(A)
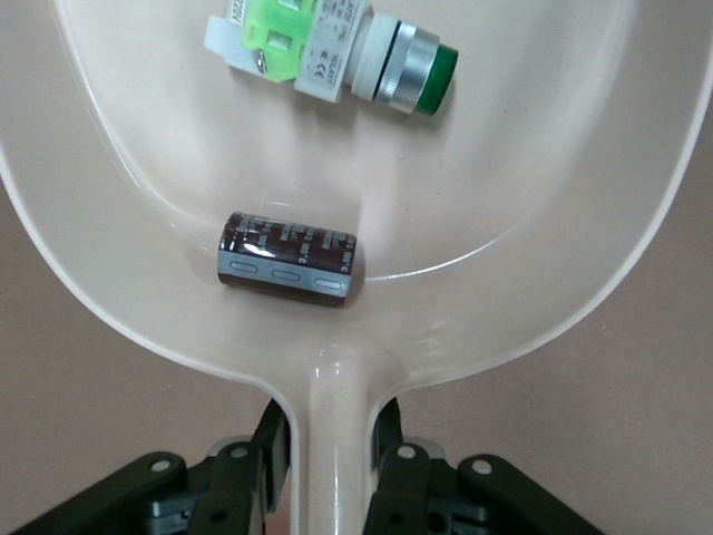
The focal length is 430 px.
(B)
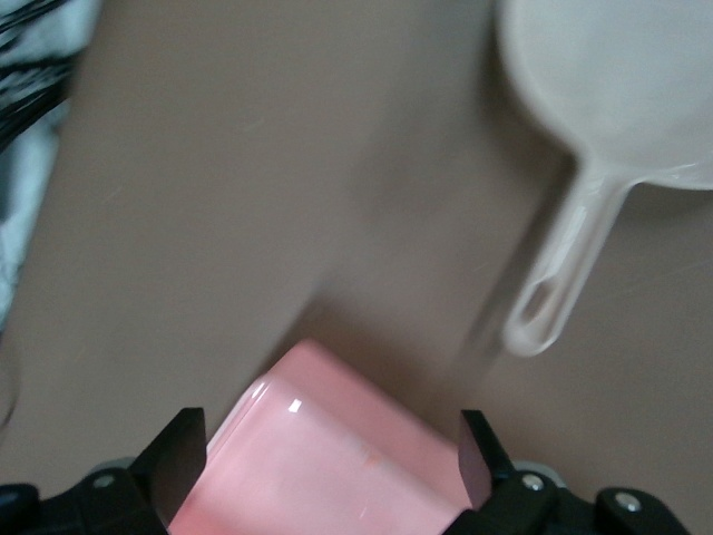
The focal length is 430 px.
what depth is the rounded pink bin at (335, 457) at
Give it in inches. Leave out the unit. 16.0
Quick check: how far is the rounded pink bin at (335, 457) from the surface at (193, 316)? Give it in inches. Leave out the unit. 7.4
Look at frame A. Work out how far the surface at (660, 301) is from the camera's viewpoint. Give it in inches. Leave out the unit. 7.7
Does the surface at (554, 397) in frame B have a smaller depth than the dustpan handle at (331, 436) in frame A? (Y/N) N
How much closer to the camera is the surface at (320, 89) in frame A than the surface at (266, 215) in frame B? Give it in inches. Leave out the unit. 8.3
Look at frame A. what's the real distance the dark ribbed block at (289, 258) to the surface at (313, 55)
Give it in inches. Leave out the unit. 3.0
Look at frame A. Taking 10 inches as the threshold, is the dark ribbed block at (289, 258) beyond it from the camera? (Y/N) N
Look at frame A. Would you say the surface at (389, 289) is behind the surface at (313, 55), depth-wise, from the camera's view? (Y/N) Y
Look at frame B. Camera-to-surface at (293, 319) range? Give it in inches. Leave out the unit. 15.2
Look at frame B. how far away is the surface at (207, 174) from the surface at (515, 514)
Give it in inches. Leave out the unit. 13.7
